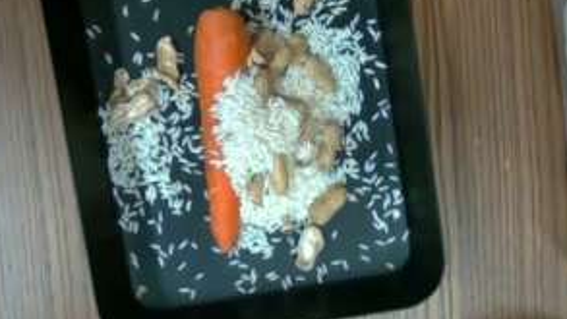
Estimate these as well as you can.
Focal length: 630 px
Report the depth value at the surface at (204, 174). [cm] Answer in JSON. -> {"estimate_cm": 36.5}
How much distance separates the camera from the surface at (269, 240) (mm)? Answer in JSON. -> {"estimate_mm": 368}
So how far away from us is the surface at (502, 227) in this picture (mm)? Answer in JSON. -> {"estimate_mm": 375}
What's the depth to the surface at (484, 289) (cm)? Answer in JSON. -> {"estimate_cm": 37.7}
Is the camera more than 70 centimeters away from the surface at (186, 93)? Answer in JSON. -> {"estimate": false}
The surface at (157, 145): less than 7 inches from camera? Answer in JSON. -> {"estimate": false}
